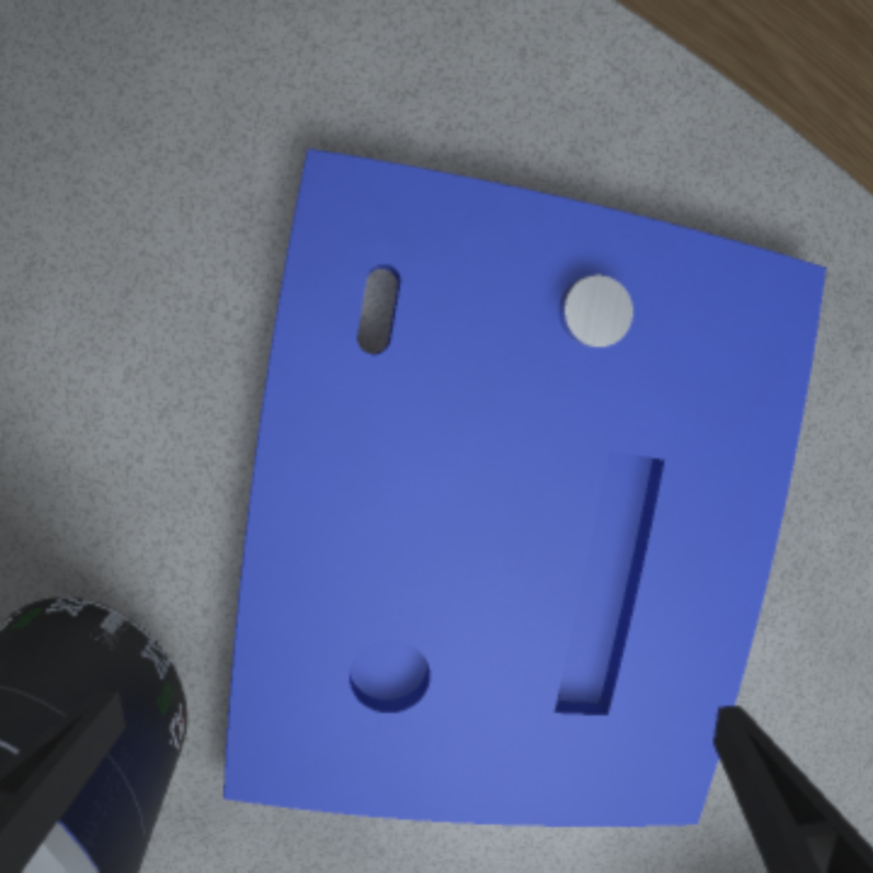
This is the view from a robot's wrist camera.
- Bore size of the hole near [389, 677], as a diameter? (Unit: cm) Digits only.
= 2.5
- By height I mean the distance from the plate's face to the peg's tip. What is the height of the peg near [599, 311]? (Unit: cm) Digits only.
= 0.7
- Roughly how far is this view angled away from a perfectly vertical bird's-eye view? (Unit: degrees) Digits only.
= 10
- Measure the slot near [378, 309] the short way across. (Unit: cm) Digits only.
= 1.0
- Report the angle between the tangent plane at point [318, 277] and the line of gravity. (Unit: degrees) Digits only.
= 90
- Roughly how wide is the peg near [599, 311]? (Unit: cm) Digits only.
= 2.0
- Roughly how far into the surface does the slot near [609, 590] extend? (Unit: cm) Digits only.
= 1.0
